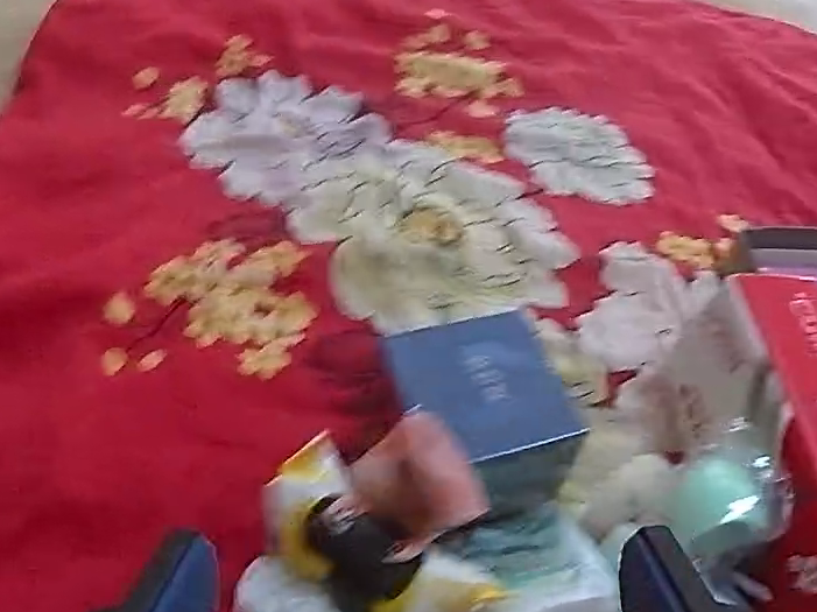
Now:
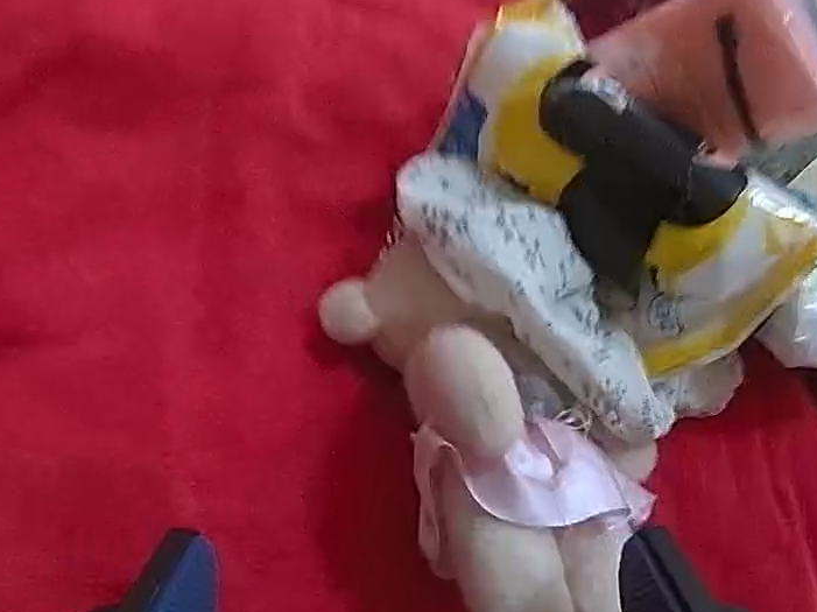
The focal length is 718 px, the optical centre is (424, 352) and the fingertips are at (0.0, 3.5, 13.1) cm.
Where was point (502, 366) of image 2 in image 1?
out of view
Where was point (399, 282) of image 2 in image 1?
out of view
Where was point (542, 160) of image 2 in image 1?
[312, 563]
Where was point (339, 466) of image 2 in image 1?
out of view
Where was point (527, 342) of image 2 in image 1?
out of view
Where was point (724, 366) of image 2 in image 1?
out of view
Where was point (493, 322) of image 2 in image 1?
out of view
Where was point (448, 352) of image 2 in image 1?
out of view
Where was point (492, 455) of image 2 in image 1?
out of view
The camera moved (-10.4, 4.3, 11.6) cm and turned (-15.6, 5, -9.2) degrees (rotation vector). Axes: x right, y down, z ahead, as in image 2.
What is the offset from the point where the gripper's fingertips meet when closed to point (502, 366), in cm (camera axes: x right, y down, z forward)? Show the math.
Match in image 1: out of view, so can't triangulate
Estimated depth: about 13.9 cm
Right of the camera = (x - centre x) * depth / focal length = (502 - 424) * 13.9 / 718 = 1.5 cm
Down from the camera = (y - centre y) * depth / focal length = (366 - 352) * 13.9 / 718 = 0.3 cm
From the fingertips = (right, down, depth) - fingertips = (1.5, 0.3, 13.9) - (0.0, 3.5, 13.1) = (1.5, -3.2, 0.8) cm
Between the fingers? no
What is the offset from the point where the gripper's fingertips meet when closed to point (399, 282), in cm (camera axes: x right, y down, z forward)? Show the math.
Match in image 1: out of view, so can't triangulate
Estimated depth: about 16.2 cm
Right of the camera = (x - centre x) * depth / focal length = (399 - 424) * 16.2 / 718 = -0.6 cm
Down from the camera = (y - centre y) * depth / focal length = (282 - 352) * 16.2 / 718 = -1.6 cm
From the fingertips = (right, down, depth) - fingertips = (-0.6, -1.6, 16.2) - (0.0, 3.5, 13.1) = (-0.6, -5.1, 3.1) cm
Between the fingers? no
